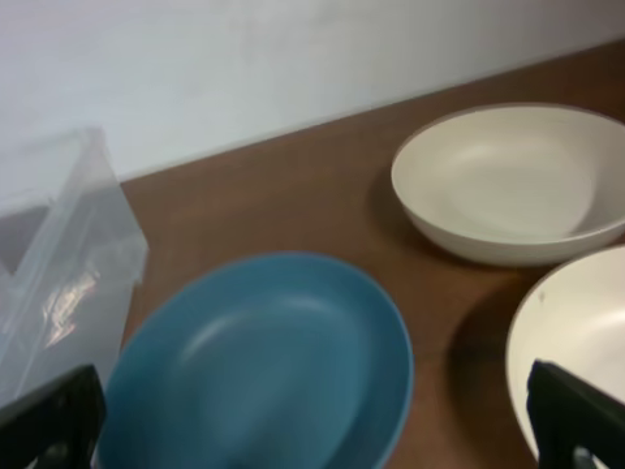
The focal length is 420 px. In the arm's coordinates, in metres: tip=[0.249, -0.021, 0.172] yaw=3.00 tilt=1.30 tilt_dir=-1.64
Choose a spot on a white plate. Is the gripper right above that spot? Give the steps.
White plate: at (619, 318)
Going straight down, the gripper lands: below the picture
Offset right in the picture ≈ 0.169 m
Offset up in the picture ≈ 0.125 m
Picture right, in the arm's axes = (cos(yaw), sin(yaw)) = (cos(3.00), sin(3.00)) = (-0.990, 0.141)
Picture up, in the arm's axes = (-sin(yaw), cos(yaw)) = (-0.141, -0.990)
Move = offset right × picture right + offset up × picture up = 0.169 × (-0.990, 0.141) + 0.125 × (-0.141, -0.990) = (-0.185, -0.100) m
Target = tip + move = (0.249, -0.021) + (-0.185, -0.100) = (0.064, -0.121) m
Distance to move = √((-0.185)² + (-0.100)²) = 0.210 m
Lined up (within 0.02 m)? 0.210 ≥ 0.02, so no
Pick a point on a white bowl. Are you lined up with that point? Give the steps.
White bowl: at (526, 181)
Going straight down, the gripper lands: below the picture
Offset right in the picture ≈ 0.172 m
Offset up in the picture ≈ 0.289 m
Picture right, in the arm's axes = (cos(yaw), sin(yaw)) = (cos(3.00), sin(3.00)) = (-0.990, 0.141)
Picture up, in the arm's axes = (-sin(yaw), cos(yaw)) = (-0.141, -0.990)
Move = offset right × picture right + offset up × picture up = 0.172 × (-0.990, 0.141) + 0.289 × (-0.141, -0.990) = (-0.211, -0.262) m
Target = tip + move = (0.249, -0.021) + (-0.211, -0.262) = (0.038, -0.283) m
Distance to move = √((-0.211)² + (-0.262)²) = 0.336 m
Lined up (within 0.02 m)? 0.336 ≥ 0.02, so no
